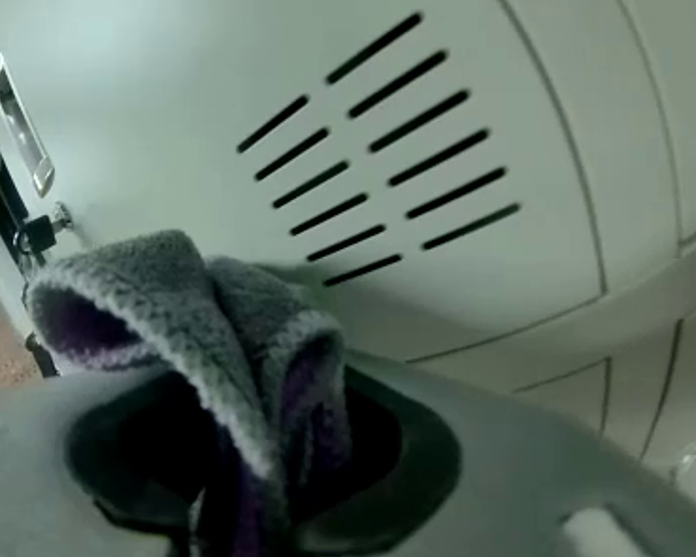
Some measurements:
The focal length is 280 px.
How far is the point at (x=253, y=167) from where the picture was taken?
Answer: Approximately 0.08 meters
The point at (x=519, y=280) to the point at (x=21, y=138), how far?
Answer: Approximately 0.27 meters
Please identify which of the point at (x=16, y=270) and the point at (x=519, y=280) is nearest the camera.
Answer: The point at (x=519, y=280)
Depth to the point at (x=338, y=189), please.
Answer: Approximately 0.08 meters
What's the camera-distance offset of the point at (x=21, y=138) beyond the point at (x=287, y=36)?
Answer: Approximately 0.04 meters
